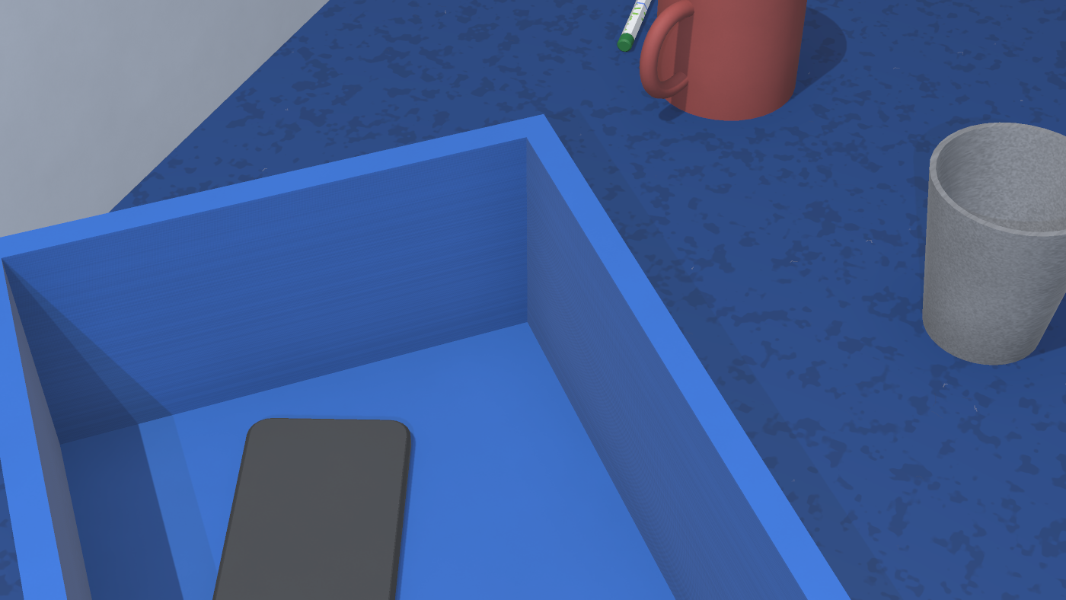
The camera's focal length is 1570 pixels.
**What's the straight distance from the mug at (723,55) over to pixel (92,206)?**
roughly 40.1 centimeters

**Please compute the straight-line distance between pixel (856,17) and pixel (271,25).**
approx 40.6 centimeters

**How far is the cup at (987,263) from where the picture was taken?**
That's 72.0 centimeters.

